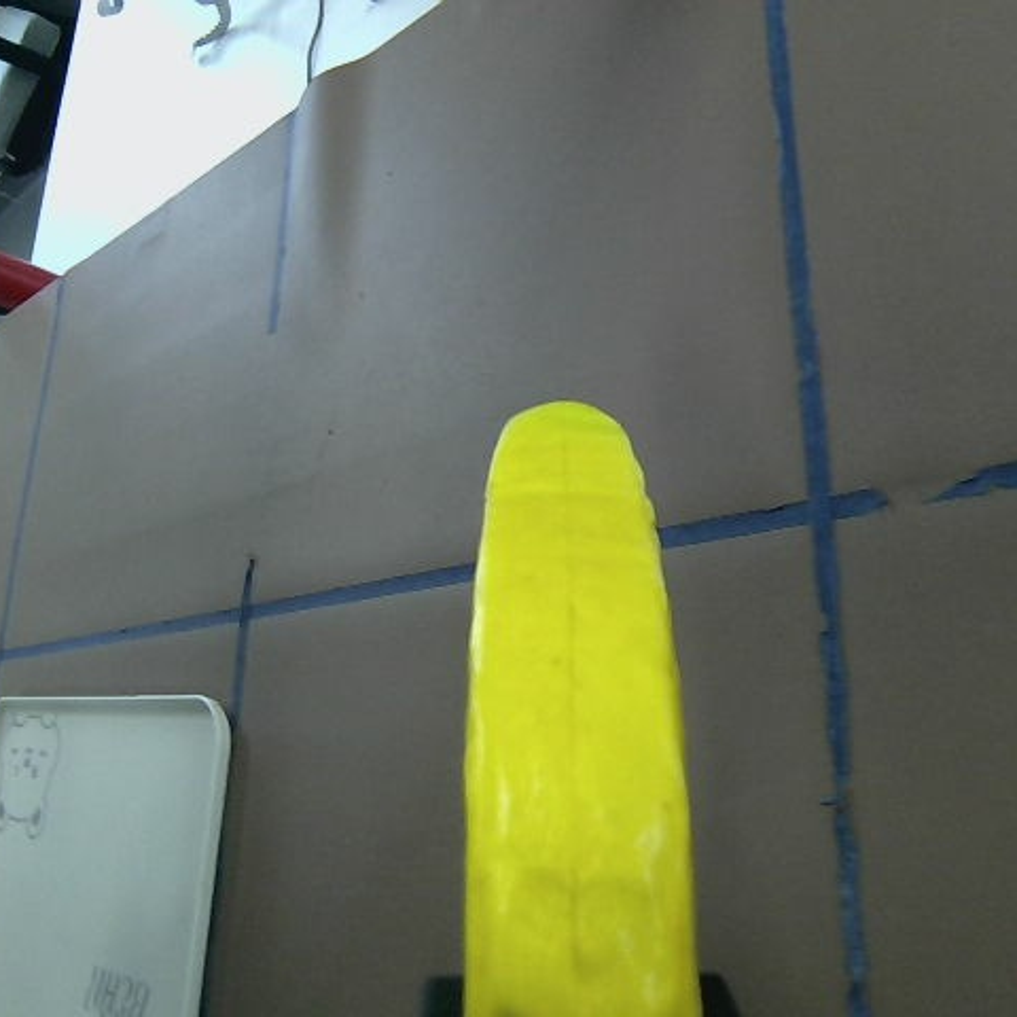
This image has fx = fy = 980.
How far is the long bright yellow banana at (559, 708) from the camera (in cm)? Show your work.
Actual size ≈ 2.7 cm
Edges: (469, 708), (681, 708)
Size in the image = 681 − 469 = 212 px
Distance = focal length × actual size / size in the image = 980 × 2.7 / 212 = 12.5 cm
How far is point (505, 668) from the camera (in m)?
0.126
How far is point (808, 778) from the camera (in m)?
0.370
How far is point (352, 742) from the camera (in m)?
0.551
